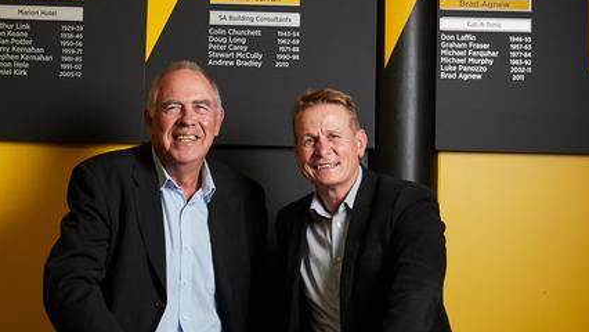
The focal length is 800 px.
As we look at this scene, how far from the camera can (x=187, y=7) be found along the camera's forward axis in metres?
2.86

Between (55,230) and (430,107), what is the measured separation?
55.4 inches

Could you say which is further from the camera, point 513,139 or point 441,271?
point 513,139

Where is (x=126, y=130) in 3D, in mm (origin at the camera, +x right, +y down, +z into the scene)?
(-596, -125, 2831)

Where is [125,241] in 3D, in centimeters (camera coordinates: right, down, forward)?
(-49, 22, 229)

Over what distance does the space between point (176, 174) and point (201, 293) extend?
37 centimetres

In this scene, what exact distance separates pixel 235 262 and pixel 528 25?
1333 mm

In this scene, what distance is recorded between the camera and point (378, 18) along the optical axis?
290 centimetres

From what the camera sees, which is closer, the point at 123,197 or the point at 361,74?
the point at 123,197

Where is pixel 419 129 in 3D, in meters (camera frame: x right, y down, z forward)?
(0.44, -0.13, 2.85)

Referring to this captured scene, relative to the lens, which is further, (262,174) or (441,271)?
(262,174)

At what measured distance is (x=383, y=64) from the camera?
2869 millimetres

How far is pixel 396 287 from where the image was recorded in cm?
210

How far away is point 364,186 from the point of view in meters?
2.36

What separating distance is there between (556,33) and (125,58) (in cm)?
152

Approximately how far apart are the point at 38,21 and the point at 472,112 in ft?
5.12

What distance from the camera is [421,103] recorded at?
2.85m

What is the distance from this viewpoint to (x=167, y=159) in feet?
7.98

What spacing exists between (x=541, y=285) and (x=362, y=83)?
37.1 inches

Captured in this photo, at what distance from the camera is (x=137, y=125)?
284 centimetres

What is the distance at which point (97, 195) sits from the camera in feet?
7.57
